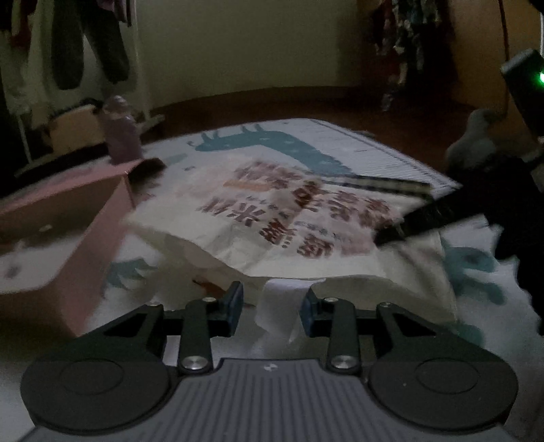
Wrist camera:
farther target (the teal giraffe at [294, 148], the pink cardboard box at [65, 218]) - The teal giraffe
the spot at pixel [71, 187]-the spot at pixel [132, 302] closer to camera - The spot at pixel [132, 302]
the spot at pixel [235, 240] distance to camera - 19 cm
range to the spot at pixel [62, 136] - 76 cm
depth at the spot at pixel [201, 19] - 109 cm
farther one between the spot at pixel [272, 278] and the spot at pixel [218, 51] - The spot at pixel [218, 51]
